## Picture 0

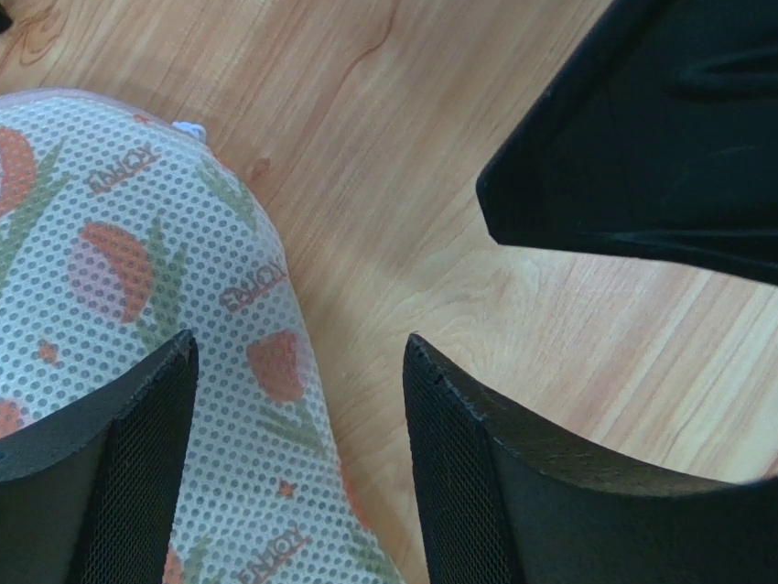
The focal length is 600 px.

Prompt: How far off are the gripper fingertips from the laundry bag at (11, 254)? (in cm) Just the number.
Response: 8.5

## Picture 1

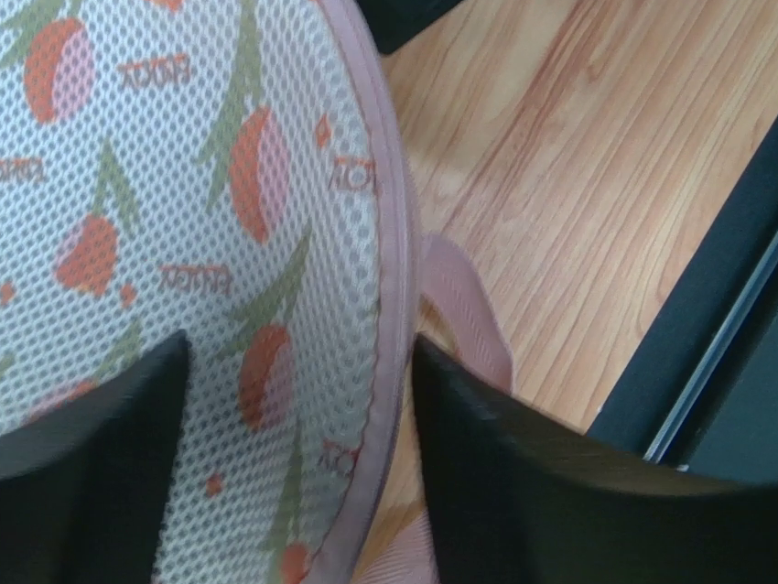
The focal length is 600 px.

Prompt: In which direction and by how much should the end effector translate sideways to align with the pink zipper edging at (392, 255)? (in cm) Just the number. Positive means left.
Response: -1.7

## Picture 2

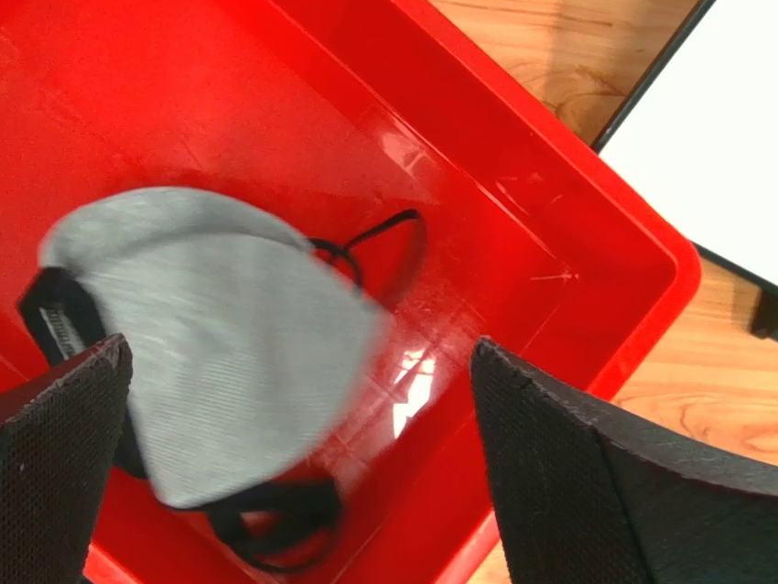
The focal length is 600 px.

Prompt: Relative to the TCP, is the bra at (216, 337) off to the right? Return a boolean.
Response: false

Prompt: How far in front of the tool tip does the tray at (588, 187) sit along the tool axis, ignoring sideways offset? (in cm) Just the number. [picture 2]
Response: 13.5

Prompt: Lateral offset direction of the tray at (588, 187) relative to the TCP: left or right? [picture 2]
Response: right

